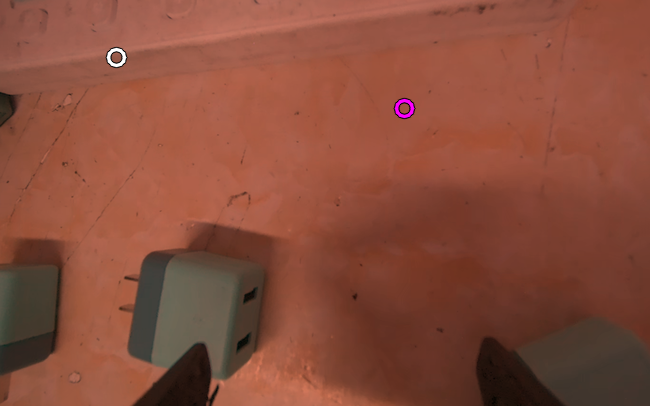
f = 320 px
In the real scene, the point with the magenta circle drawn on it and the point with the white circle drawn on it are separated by 13.5 cm, point to point.
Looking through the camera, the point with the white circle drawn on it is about 14.9 cm away.
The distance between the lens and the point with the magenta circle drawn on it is 13.7 cm.
